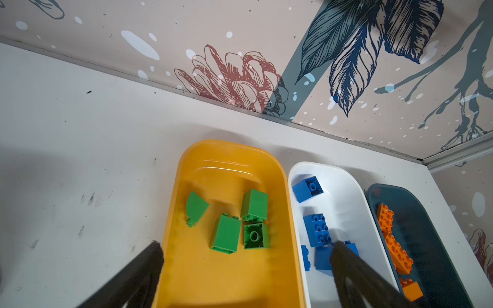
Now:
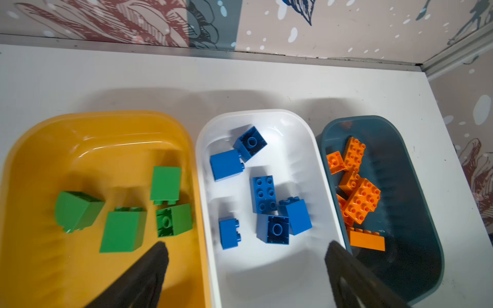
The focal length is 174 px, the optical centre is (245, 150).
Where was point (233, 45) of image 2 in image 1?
[291, 118]
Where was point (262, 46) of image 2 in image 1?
[311, 123]
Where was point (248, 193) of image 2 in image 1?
[304, 228]
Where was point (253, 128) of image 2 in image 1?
[314, 177]
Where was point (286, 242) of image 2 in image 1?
hidden
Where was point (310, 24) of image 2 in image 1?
[346, 116]
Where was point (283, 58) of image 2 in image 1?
[324, 134]
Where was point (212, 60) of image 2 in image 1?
[280, 125]
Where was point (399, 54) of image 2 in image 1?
[406, 148]
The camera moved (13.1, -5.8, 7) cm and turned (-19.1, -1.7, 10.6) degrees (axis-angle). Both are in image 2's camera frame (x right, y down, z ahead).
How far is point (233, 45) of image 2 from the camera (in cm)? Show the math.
Match in image 1: (291, 118)
Lens distortion: small, but non-square pixels can throw off triangulation
Estimated depth ≈ 34.1 cm
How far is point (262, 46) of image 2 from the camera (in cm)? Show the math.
Match in image 1: (311, 123)
Lens distortion: small, but non-square pixels can throw off triangulation
Estimated depth ≈ 35.4 cm
